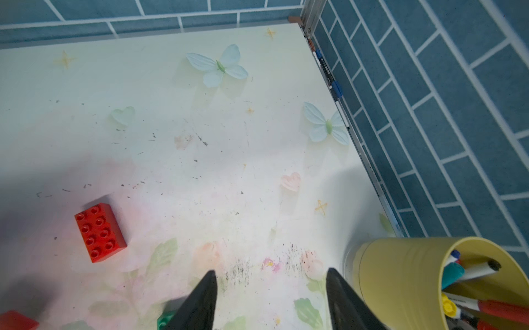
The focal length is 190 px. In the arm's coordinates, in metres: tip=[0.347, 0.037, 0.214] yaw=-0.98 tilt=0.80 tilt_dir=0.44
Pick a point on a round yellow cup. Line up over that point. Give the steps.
Round yellow cup: at (401, 274)
Where the gripper would land: (246, 250)
Error right in the image ~ 0.174 m
Error up in the image ~ -0.018 m
Image right, in the arm's axes = (cos(yaw), sin(yaw)) = (cos(-0.98), sin(-0.98)) = (0.557, -0.830)
Image up, in the arm's axes = (-sin(yaw), cos(yaw)) = (0.830, 0.557)
Move = error right * image right + error up * image up = 0.174 * (0.557, -0.830) + (-0.018) * (0.830, 0.557) = (0.082, -0.154) m
New position = tip + move = (0.347, 0.037) + (0.082, -0.154) = (0.429, -0.117) m
Length of the move = sqrt(0.082**2 + (-0.154)**2) = 0.174 m
Lined up to begin with (within 0.02 m)? 0.174 >= 0.02, so no
